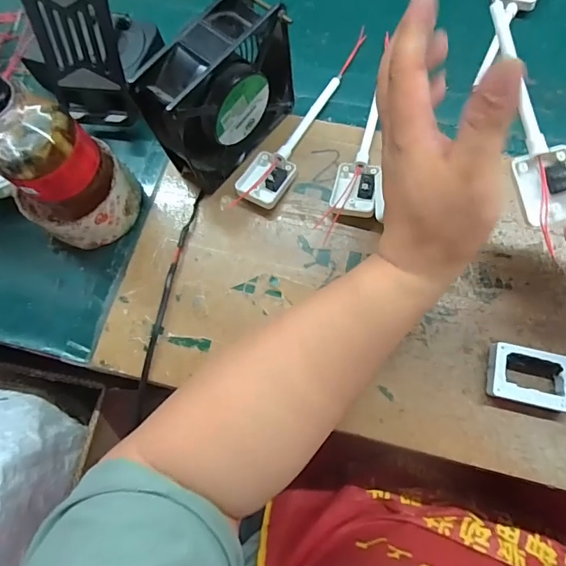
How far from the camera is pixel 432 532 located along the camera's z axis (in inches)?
14.70

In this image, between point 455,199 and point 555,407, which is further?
point 555,407

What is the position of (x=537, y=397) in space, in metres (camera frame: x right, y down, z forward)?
(0.184, 0.082, 0.309)

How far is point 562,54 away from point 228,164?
13.40 inches

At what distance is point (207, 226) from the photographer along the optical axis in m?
0.38

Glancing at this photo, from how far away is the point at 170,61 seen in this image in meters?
0.29

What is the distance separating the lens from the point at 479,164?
0.683 feet

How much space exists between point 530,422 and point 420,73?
10.30 inches

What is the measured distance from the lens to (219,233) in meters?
0.38

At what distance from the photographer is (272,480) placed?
286 millimetres

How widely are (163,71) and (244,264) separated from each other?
0.16 m

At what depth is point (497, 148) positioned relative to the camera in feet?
0.67

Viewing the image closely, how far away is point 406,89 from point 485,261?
0.611 feet

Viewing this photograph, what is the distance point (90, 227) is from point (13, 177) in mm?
69

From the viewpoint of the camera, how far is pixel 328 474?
457 millimetres

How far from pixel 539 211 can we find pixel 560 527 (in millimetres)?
311

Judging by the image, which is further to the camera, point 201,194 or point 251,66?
point 201,194

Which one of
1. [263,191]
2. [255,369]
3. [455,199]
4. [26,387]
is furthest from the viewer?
[26,387]

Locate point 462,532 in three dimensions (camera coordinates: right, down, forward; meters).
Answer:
(0.150, 0.206, 0.367)

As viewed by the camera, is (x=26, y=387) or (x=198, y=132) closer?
(x=198, y=132)

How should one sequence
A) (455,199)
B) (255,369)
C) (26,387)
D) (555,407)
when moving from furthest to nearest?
(26,387), (555,407), (255,369), (455,199)

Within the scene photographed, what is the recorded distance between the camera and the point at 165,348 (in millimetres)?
354

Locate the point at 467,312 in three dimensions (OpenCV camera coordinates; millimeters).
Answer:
(149, 23, 341)
